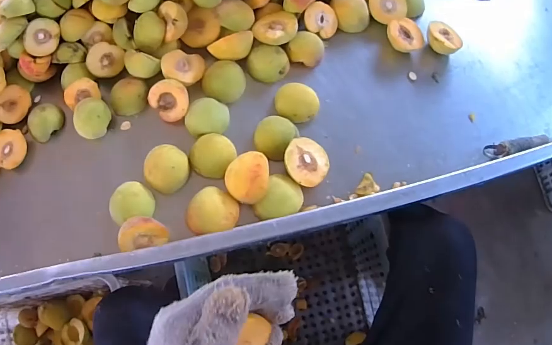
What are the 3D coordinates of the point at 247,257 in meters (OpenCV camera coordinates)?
(-0.064, 0.199, 0.894)

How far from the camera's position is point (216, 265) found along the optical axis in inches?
33.47

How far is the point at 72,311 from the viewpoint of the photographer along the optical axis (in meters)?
0.651

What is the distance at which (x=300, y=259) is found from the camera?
0.866 metres

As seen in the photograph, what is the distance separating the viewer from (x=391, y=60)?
1.913 ft

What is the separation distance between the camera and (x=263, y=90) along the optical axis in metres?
0.564

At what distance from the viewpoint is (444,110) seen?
0.556 m

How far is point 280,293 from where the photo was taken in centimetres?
25.0

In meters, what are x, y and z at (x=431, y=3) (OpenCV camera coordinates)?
(0.296, -0.307, 0.624)

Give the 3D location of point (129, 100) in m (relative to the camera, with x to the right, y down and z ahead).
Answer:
(-0.212, -0.109, 0.534)

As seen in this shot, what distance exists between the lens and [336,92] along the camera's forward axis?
567mm

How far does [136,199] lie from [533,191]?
1083 mm

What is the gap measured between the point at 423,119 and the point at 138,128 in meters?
0.424

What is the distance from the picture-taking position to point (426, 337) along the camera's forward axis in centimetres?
41.0

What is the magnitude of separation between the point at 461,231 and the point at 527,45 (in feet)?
1.504

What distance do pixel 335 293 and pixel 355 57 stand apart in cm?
52.5
